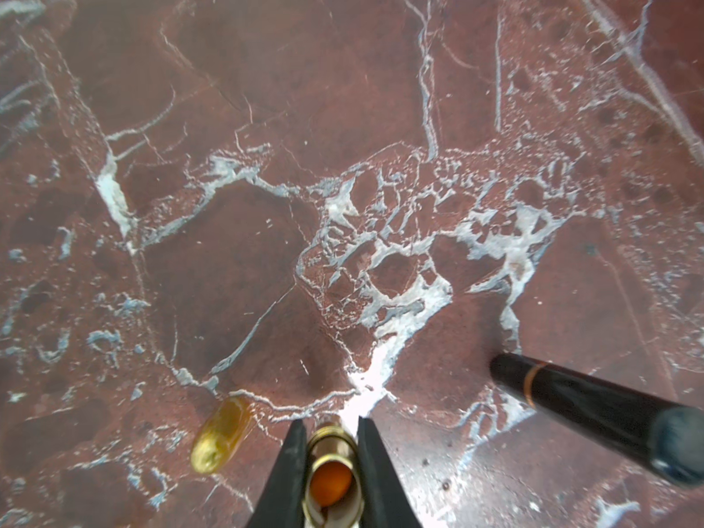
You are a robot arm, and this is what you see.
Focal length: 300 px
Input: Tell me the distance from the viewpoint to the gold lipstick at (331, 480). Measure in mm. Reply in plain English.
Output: Depth: 79 mm.
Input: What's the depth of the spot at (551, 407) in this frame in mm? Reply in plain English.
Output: The spot at (551, 407) sits about 123 mm away.
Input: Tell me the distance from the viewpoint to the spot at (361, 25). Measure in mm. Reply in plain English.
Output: It's 172 mm away.
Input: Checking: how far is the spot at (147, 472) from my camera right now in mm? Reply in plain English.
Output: 140 mm from the camera.
